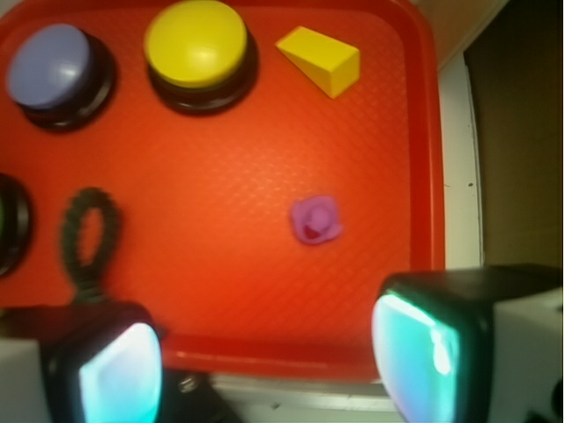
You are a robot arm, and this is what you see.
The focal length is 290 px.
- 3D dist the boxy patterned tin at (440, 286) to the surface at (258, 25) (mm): no boxy patterned tin in this image
